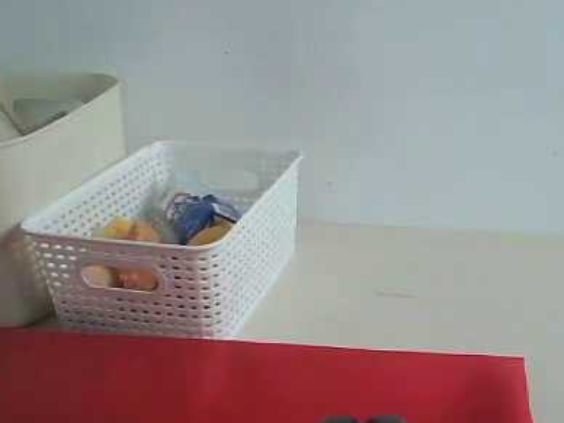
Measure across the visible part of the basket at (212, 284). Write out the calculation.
Real span ~ 22.3 cm
Edge pixels: (25, 231), (293, 245)
Span in pixels = sqrt((293 - 25)**2 + (245 - 231)**2) = 268 px
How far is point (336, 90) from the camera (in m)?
0.653
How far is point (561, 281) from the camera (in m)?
0.608
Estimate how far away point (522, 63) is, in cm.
61.7
